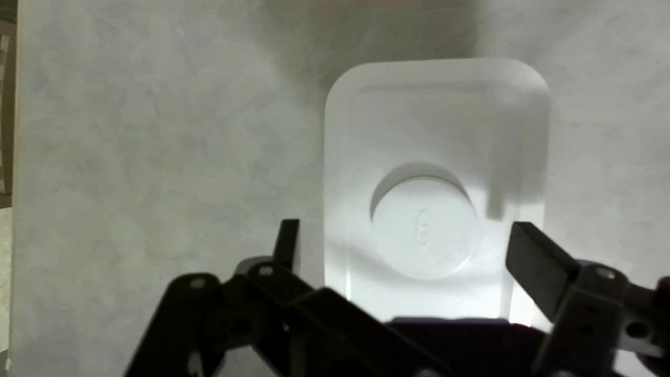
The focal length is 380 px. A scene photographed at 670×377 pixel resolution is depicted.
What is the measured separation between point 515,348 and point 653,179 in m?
0.306

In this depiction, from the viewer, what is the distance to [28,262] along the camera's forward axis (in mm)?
516

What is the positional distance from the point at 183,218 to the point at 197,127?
10.4 centimetres

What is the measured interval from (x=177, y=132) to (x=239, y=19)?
0.136 meters

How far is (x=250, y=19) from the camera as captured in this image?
37.1 cm

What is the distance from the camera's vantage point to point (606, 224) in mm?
319

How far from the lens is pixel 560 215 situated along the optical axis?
32.7cm

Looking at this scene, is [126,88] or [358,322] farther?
[126,88]

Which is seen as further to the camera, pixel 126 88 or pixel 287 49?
pixel 126 88

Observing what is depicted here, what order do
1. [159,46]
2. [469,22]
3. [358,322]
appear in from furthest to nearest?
[159,46] → [469,22] → [358,322]

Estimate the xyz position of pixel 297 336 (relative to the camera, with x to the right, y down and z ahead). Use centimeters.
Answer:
(-1.0, 3.6, 9.5)

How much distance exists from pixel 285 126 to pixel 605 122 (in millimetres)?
275

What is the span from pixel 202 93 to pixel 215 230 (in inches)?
5.79

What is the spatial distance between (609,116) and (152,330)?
1.144ft

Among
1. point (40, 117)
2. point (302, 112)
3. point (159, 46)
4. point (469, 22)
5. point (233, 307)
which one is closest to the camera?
point (233, 307)

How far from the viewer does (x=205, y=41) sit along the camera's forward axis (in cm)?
38.8

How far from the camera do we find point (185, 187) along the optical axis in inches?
16.74

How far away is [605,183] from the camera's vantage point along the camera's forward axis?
31.4cm

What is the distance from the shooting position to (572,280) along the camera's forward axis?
11.9cm

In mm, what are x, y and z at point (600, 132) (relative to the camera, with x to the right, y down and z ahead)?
(211, -46, 308)

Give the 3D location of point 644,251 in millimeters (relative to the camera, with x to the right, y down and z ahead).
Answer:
(252, 50, 315)

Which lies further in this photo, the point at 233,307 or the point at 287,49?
the point at 287,49

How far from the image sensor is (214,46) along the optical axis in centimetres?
38.6
